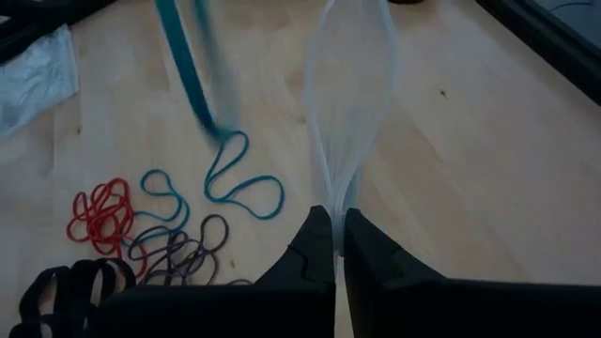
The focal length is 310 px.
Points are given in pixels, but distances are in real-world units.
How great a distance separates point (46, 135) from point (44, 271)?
0.200 m

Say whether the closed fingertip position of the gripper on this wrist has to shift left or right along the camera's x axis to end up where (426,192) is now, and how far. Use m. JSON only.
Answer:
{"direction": "right", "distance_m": 0.090}

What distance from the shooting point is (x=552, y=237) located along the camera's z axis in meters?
0.213

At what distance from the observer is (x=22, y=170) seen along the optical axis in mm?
383

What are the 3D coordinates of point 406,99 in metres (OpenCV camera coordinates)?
(0.097, -0.066, 0.286)

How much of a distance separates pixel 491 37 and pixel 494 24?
0.016 metres

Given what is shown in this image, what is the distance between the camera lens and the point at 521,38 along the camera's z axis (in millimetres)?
281

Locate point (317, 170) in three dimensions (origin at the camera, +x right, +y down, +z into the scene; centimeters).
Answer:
(1.3, 0.0, 27.9)

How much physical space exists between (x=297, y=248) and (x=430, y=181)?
0.207 metres

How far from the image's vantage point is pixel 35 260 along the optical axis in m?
0.319

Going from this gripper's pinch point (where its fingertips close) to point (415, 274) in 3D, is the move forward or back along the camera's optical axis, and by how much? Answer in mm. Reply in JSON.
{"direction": "back", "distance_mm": 50}

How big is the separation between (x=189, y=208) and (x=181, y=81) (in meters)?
0.173

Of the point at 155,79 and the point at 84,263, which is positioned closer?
the point at 84,263

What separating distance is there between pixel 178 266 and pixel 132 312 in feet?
0.869

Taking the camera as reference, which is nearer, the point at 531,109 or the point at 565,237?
the point at 565,237

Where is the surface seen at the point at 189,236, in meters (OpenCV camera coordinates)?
(-0.107, 0.062, 0.285)

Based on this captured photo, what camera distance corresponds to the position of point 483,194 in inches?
9.28

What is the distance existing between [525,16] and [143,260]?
1.364 ft

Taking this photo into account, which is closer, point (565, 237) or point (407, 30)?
point (565, 237)

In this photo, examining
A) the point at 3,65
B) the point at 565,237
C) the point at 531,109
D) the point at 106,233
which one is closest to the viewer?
the point at 565,237

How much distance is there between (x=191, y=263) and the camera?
270 millimetres

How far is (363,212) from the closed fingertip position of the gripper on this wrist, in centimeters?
15.1

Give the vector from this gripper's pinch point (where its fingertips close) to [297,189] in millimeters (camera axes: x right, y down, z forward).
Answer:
(-16, -1, 168)

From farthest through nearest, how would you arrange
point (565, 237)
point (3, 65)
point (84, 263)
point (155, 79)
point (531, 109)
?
1. point (3, 65)
2. point (155, 79)
3. point (84, 263)
4. point (531, 109)
5. point (565, 237)

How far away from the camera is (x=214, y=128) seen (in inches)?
13.04

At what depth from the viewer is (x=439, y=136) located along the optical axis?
264 millimetres

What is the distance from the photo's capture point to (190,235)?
285 millimetres
